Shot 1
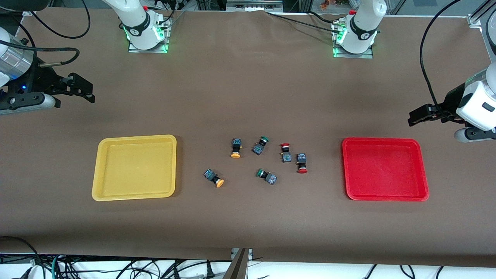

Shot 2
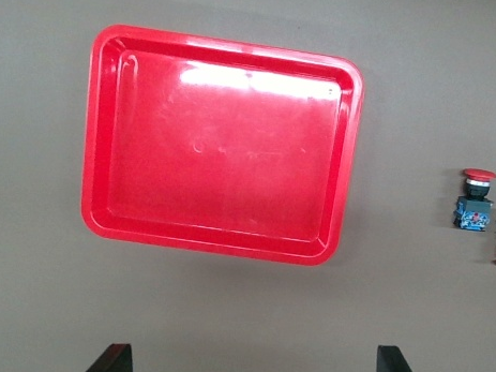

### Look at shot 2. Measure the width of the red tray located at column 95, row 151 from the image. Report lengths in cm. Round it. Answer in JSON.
{"result_cm": 33}

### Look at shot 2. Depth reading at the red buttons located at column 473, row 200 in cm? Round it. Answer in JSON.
{"result_cm": 53}

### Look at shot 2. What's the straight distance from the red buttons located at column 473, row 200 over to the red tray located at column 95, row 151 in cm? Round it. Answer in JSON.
{"result_cm": 49}

